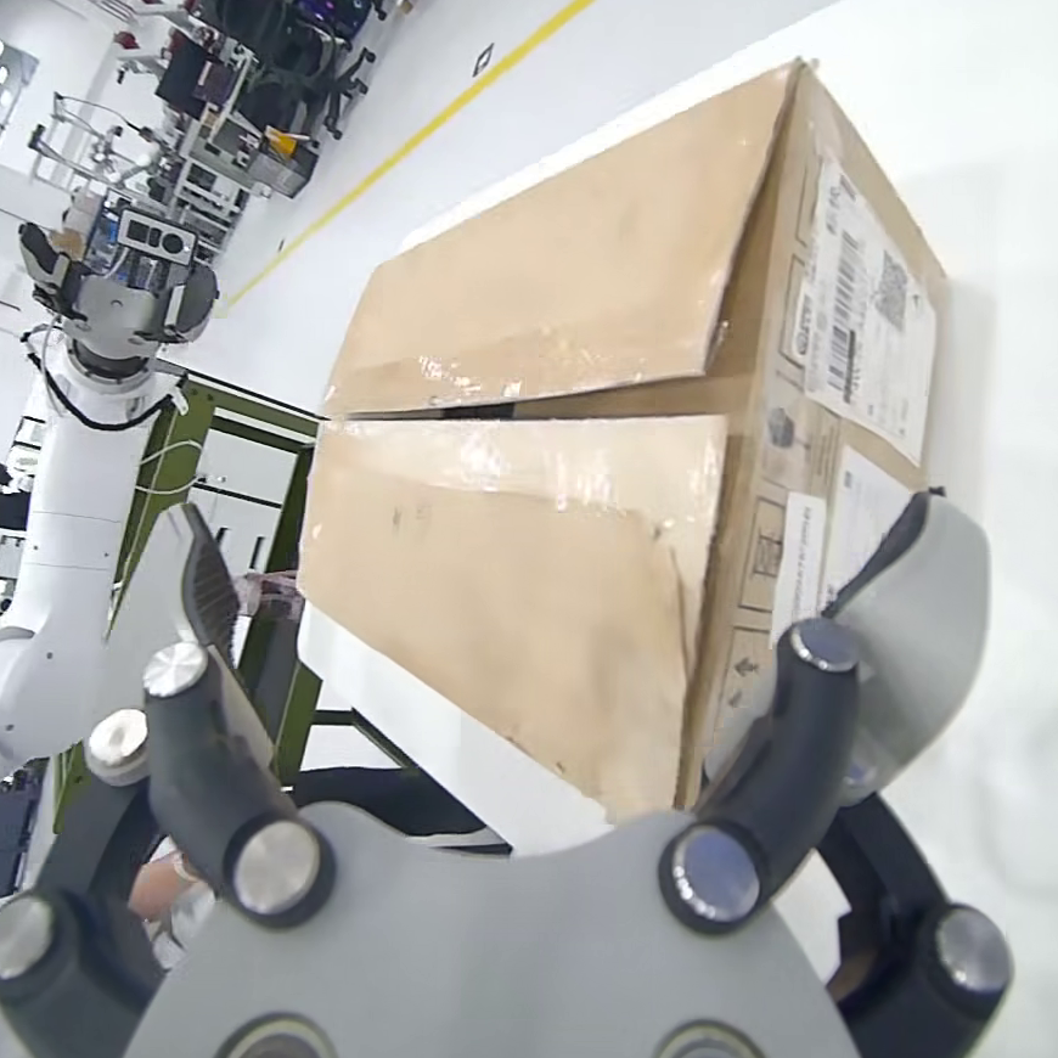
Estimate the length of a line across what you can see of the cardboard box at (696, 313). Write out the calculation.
Actual size ≈ 27.5 cm
Opposite edges: (426, 682), (842, 115)
Size in the image = √((842 − 426)² + (682 − 115)²) = 703 px
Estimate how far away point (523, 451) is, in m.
0.240
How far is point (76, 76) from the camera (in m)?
5.242
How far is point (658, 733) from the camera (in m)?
0.170
